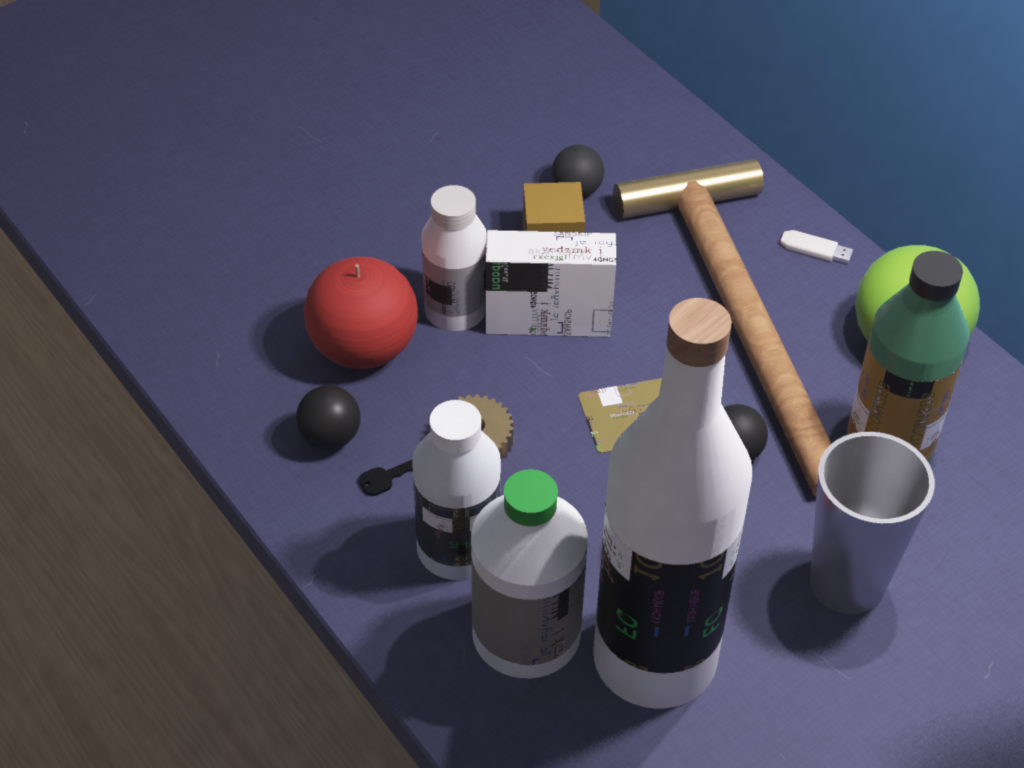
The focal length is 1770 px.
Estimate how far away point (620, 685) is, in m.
1.054
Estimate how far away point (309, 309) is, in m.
1.197
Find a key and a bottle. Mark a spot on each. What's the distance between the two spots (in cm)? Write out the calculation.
Key: pixel (382, 478), depth ≈ 116.6 cm
Bottle: pixel (454, 261), depth ≈ 120.2 cm
Difference across the image ≈ 15.2 cm
Depth difference = 120.2 - 116.6 = 3.6 cm
Total distance = sqrt(difference across the image^2 + depth difference^2) = sqrt(15.2^2 + 3.6^2) = 15.6 cm
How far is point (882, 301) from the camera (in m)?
1.195
